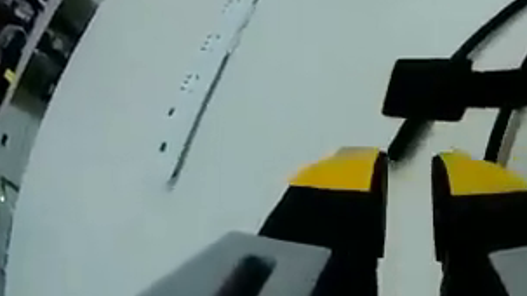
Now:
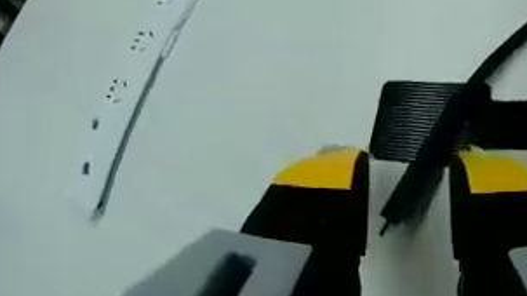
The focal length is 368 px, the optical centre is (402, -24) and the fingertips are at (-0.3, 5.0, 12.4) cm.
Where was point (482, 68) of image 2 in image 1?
[465, 46]
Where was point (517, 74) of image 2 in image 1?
[492, 50]
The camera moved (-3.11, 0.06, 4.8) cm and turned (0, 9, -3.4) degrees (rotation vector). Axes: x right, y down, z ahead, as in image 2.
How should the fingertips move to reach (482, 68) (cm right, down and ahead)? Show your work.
Match in image 1: (465, 46)
Lens distortion: small
Without the rotation = (465, 46) rotated by (0, -9, 3.4) degrees = (402, 47)
Disparity in x = 402 − 482 = -80 px
Pixels from centre = 402 − 402 = 0 px
Depth = (focal length × move right − pixels from centre × move ahead) / disparity = (368 × (-3.11) − 0 × 4.8) / (-80) = (-1144.48 − 0) / (-80) = -1144.48 / (-80) = 14.3 cm
Right of the camera ≈ 3.2 cm
Down from the camera ≈ 3.7 cm
From the fingertips = (right, down, depth) − fingertips = (3.2, 3.7, 14.3) − (-0.3, 5.0, 12.4) = (3.5, -1.3, 1.9) cm
Is that point where the fingertips would close? no
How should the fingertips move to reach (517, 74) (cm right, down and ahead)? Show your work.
Match in image 1: (492, 50)
Lens distortion: small
Without the rotation = (492, 50) rotated by (0, -9, 3.4) degrees = (428, 52)
Disparity in x = 428 − 517 = -89 px
Pixels from centre = 428 − 402 = 26 px
Depth = (focal length × move right − pixels from centre × move ahead) / disparity = (368 × (-3.11) − 26 × 4.8) / (-89) = (-1144.48 − 124.8) / (-89) = -1269.28 / (-89) = 14.3 cm
Right of the camera ≈ 4.7 cm
Down from the camera ≈ 4.0 cm
From the fingertips = (right, down, depth) − fingertips = (4.7, 4.0, 14.3) − (-0.3, 5.0, 12.4) = (5.0, -1.0, 1.9) cm
Is that point where the fingertips would close? no
